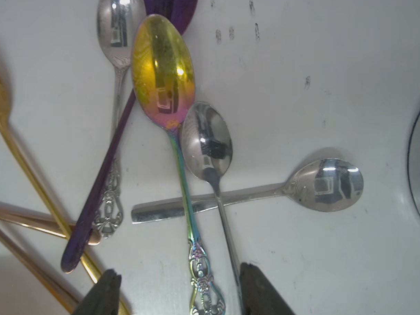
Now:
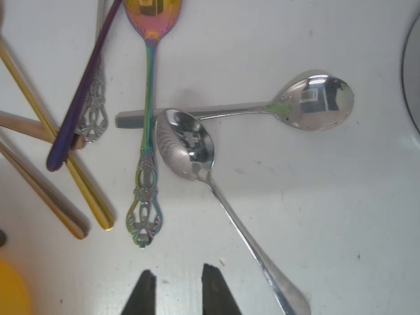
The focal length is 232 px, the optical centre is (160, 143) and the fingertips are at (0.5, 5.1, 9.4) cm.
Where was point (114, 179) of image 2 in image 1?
[130, 273]
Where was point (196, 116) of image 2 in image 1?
[213, 204]
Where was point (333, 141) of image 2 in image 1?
[345, 226]
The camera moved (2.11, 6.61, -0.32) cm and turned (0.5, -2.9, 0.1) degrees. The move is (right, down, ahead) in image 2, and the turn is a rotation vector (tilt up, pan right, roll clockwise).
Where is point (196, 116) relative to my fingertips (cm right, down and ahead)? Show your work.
Match in image 1: (213, 204)
Lens distortion: small
Corrected for the turn = (213, 204) rotated by (-0.5, 2.9, -0.1) degrees = (226, 207)
Disparity in y = 207 - 116 = 91 px
Pixels from centre = 207 - 143 = 64 px
Depth = (focal length · move down - pixels from centre · move ahead) / disparity = (232 · 6.61 - 64 · (-0.32)) / 91 = (1533.52 - (-20.48)) / 91 = 1554 / 91 = 17.1 cm
Right of the camera = (x - centre x) · depth / focal length = (196 - 160) · 17.1 / 232 = 2.7 cm
Down from the camera = (y - centre y) · depth / focal length = (116 - 143) · 17.1 / 232 = -2.0 cm
Offset = (right, down, depth) - fingertips = (2.7, -2.0, 17.1) - (0.5, 5.1, 9.4) = (2.2, -7.1, 7.7) cm
Between the fingers? no
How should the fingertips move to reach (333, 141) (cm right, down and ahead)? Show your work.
Match in image 1: (345, 226)
Lens distortion: small
Corrected for the turn = (345, 226) rotated by (-0.5, 2.9, -0.1) degrees = (366, 232)
Disparity in y = 232 - 141 = 91 px
Pixels from centre = 232 - 143 = 89 px
Depth = (focal length · move down - pixels from centre · move ahead) / disparity = (232 · 6.61 - 89 · (-0.32)) / 91 = (1533.52 - (-28.48)) / 91 = 1562 / 91 = 17.2 cm
Right of the camera = (x - centre x) · depth / focal length = (333 - 160) · 17.2 / 232 = 12.8 cm
Down from the camera = (y - centre y) · depth / focal length = (141 - 143) · 17.2 / 232 = -0.1 cm
Offset = (right, down, depth) - fingertips = (12.8, -0.1, 17.2) - (0.5, 5.1, 9.4) = (12.3, -5.2, 7.8) cm
Between the fingers? no
